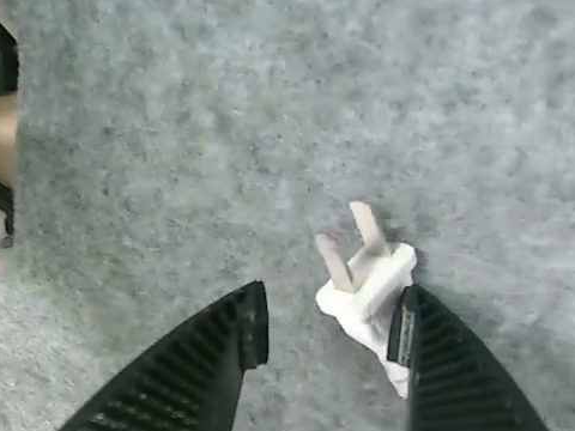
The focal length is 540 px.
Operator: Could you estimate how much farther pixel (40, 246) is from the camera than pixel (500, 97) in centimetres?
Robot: Pixel (40, 246) is farther by 7.5 centimetres.
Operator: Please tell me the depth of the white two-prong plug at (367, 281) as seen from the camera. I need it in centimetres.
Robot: Roughly 12.7 centimetres.
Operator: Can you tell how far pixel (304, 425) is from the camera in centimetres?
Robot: That's 16.6 centimetres.
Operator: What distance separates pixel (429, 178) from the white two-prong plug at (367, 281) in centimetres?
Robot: I'd say 2.8 centimetres.
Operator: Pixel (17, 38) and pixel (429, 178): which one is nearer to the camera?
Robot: Pixel (429, 178).
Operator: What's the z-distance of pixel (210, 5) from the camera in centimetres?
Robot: I'd say 12.7 centimetres.
